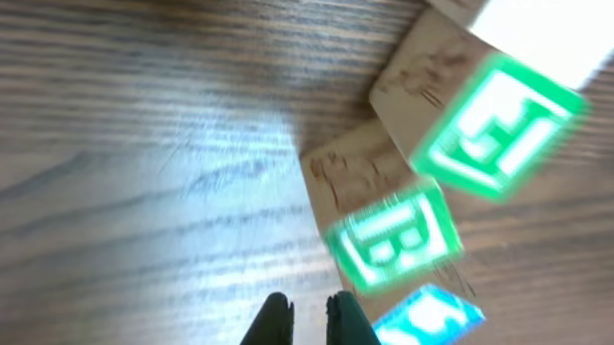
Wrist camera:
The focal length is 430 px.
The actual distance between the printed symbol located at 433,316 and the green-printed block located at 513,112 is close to 0.070 meters.
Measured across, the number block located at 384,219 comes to 0.028 meters.
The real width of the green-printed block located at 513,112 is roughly 0.028 meters.
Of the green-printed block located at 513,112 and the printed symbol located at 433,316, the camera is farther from the printed symbol.
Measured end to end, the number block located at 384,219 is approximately 0.042 meters.
